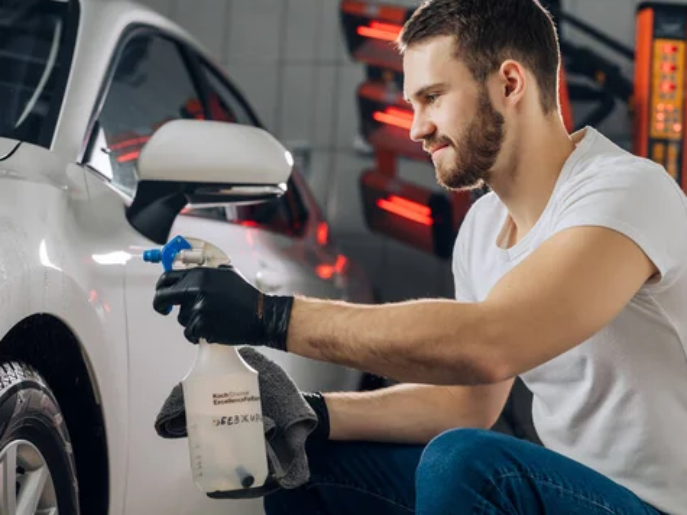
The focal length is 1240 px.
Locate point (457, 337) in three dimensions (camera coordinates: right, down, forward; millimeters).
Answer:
(142, 100, 1548)

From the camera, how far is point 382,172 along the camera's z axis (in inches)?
248

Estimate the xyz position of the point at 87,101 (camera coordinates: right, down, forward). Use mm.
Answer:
(-420, -255, 2029)

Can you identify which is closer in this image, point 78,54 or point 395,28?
point 78,54

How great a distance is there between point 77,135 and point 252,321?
57 centimetres

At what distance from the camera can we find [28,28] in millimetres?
2214

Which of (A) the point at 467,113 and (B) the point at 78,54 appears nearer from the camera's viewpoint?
(A) the point at 467,113

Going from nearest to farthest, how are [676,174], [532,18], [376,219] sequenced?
[532,18], [676,174], [376,219]

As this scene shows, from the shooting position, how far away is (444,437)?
5.35 ft

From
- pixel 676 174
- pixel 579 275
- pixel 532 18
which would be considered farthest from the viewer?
pixel 676 174

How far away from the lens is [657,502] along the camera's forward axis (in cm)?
169

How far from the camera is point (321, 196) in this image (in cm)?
788

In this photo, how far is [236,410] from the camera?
1.65 m

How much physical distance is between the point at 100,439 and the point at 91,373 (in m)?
0.11

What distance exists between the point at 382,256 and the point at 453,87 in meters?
6.19

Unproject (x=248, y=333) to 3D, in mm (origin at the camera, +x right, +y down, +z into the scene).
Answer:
(-121, 96, 1570)

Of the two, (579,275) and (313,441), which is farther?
(313,441)

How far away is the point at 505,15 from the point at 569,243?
414 millimetres

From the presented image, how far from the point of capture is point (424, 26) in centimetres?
183

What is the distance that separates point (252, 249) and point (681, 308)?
3.51 feet

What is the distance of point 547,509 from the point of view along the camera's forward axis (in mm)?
1581

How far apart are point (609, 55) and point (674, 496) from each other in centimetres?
653

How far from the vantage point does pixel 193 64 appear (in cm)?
273
